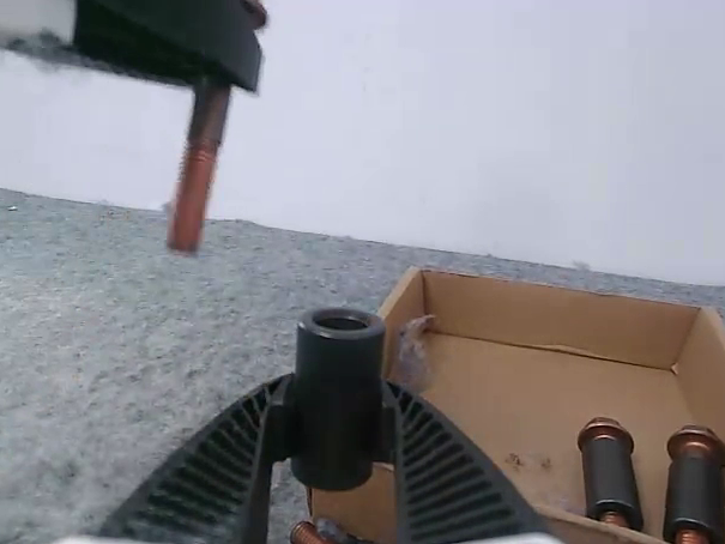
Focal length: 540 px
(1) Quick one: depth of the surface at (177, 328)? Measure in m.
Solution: 0.355 m.
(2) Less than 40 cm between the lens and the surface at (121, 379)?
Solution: Yep.
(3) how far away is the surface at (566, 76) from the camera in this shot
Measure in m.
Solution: 0.412 m.
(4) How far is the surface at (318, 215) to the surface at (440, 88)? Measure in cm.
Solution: 16.2 cm.
